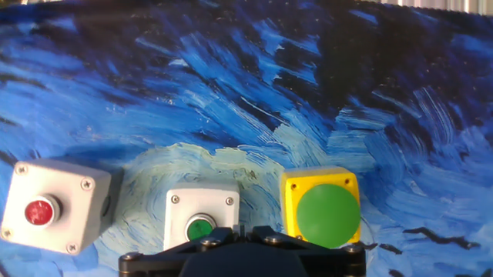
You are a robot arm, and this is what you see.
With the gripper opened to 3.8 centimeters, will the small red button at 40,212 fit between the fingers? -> yes
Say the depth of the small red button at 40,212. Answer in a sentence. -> That's 30.5 centimeters.
